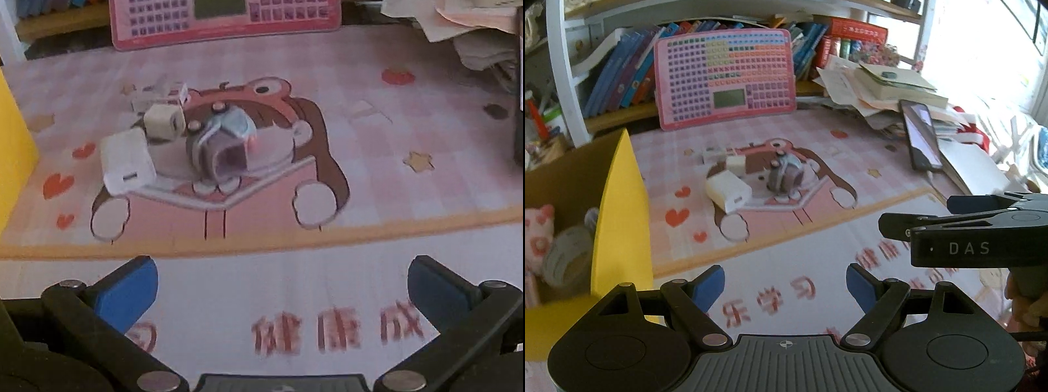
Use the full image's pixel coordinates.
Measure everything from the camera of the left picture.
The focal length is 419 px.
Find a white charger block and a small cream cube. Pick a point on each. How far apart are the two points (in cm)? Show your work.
White charger block: at (126, 165), depth ≈ 32.4 cm
Small cream cube: at (163, 122), depth ≈ 37.3 cm
Offset across the image ≈ 4.3 cm
Depth offset = 37.3 − 32.4 = 4.9 cm
Total distance = √(offset across the image² + depth offset²) = √(4.3² + 4.9²) = 6.5 cm
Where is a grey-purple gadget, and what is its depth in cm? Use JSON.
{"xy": [220, 147], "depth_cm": 31.7}
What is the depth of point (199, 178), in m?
0.34
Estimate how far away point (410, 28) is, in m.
0.54
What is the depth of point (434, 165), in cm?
33.4
